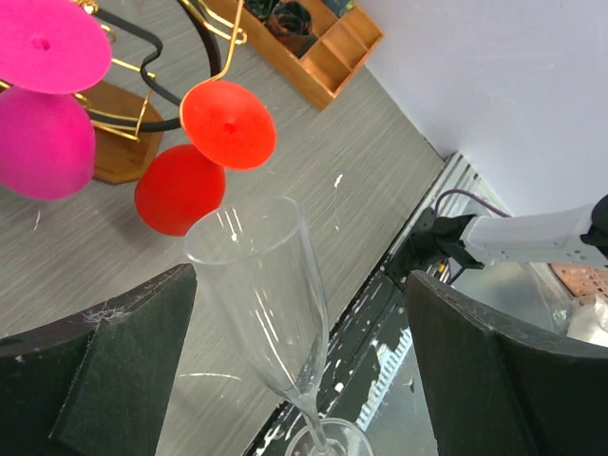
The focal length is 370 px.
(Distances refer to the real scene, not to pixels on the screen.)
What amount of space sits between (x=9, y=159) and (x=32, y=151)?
0.03 m

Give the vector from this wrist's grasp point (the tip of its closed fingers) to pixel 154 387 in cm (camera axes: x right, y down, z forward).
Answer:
(-4.2, 2.9, -4.1)

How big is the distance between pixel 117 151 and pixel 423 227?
1.758 feet

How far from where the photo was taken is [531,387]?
0.220ft

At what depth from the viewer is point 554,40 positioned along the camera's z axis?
643 mm

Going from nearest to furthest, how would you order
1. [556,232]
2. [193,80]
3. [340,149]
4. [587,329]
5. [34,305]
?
[34,305] → [556,232] → [193,80] → [340,149] → [587,329]

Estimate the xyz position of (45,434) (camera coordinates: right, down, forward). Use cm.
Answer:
(-4.7, 3.7, 6.7)

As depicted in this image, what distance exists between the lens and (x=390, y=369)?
604 millimetres

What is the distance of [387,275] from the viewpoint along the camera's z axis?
657 millimetres

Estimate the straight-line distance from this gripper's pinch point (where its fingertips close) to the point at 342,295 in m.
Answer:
0.47

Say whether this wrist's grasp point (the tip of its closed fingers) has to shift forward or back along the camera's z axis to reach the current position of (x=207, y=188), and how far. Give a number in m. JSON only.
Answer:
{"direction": "forward", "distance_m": 0.196}

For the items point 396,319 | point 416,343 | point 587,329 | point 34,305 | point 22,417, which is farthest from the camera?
point 587,329

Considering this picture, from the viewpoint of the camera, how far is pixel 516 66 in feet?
2.30

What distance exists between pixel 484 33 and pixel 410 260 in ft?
1.48

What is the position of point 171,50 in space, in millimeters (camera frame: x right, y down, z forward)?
(-208, -279, 577)

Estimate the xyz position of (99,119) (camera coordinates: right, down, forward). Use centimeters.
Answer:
(-26.5, -14.3, 47.7)

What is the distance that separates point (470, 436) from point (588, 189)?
2.886 ft

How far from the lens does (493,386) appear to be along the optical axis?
0.08 metres

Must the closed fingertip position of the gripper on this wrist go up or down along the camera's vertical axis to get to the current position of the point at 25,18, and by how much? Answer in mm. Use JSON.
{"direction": "up", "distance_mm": 143}

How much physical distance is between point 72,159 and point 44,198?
58 millimetres

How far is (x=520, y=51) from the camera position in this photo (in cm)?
68.3

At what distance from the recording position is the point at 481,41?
27.88 inches

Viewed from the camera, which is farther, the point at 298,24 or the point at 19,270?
the point at 298,24

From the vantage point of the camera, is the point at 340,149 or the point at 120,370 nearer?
the point at 120,370

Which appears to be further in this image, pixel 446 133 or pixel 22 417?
pixel 446 133

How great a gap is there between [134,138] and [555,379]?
521mm

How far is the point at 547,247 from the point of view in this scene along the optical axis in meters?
0.44
